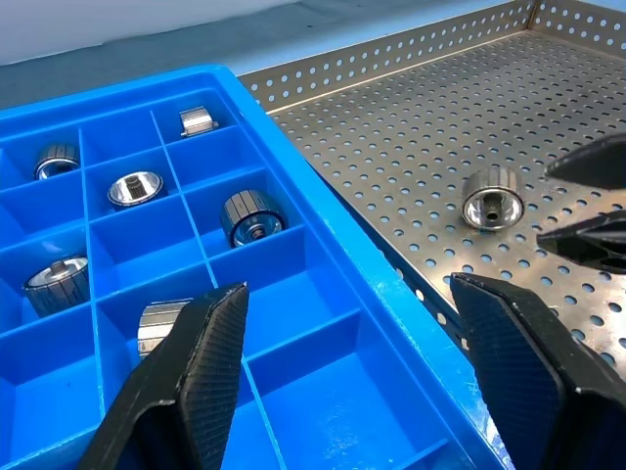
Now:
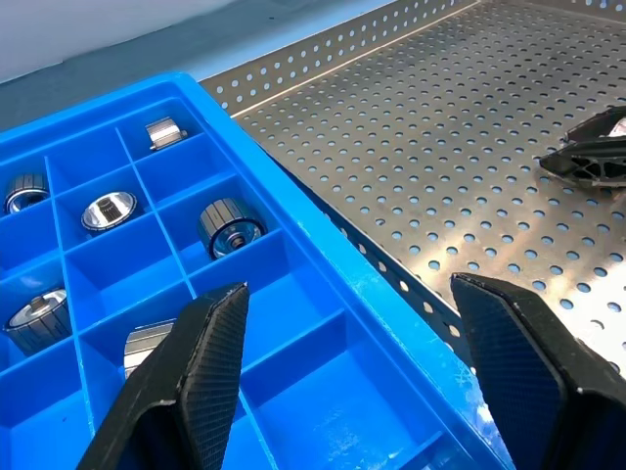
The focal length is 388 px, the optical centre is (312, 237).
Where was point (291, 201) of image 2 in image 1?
[319, 198]
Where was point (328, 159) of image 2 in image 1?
[352, 166]
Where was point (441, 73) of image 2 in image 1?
[472, 98]
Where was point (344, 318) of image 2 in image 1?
[359, 318]
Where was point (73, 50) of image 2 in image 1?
[115, 34]
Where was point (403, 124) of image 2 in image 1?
[430, 142]
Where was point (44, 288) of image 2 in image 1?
[65, 254]
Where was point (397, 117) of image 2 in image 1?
[424, 135]
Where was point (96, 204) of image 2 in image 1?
[124, 180]
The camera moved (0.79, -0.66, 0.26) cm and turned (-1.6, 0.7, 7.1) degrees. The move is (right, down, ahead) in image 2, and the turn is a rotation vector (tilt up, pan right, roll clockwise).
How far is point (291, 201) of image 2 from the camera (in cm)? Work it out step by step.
Match in image 1: (319, 198)
Lens distortion: small
With the camera's turn undone = (319, 198) rotated by (1.6, -0.7, -7.1) degrees = (309, 187)
Disparity in x = 309 - 291 = 18 px
Pixels from centre = 309 - 312 = -3 px
Depth = (focal length × move right - pixels from centre × move ahead) / disparity = (388 × 0.79 - (-3) × 0.26) / 18 = (306.52 - (-0.78)) / 18 = 307.3 / 18 = 17.1 cm
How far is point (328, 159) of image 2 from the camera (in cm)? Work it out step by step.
Match in image 1: (352, 166)
Lens distortion: small
With the camera's turn undone = (352, 166) rotated by (1.6, -0.7, -7.1) degrees = (338, 151)
Disparity in x = 338 - 328 = 10 px
Pixels from centre = 338 - 312 = 26 px
Depth = (focal length × move right - pixels from centre × move ahead) / disparity = (388 × 0.79 - 26 × 0.26) / 10 = (306.52 - 6.76) / 10 = 299.76 / 10 = 30.0 cm
